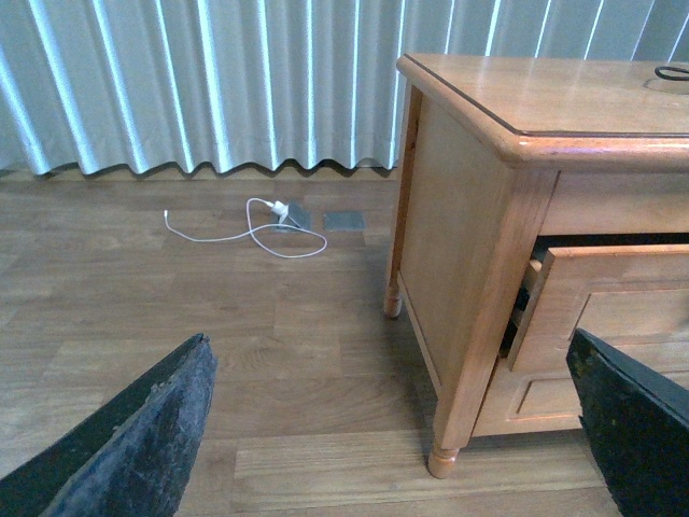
Camera distance of the spot at x=287, y=198 (metres)? 1.389
Would the spot at x=236, y=469 be farther from the viewpoint than the spot at x=66, y=250? no
Estimate depth: the spot at x=239, y=246. Report lengths in metres. 1.139
From where this photo was taken, how far away is the spot at x=465, y=420 (metres)? 0.534
Say the depth of the spot at x=473, y=500. Report lengths in metres. 0.599
So how far away from us is the spot at x=370, y=294 in this picture (metres)? 0.991
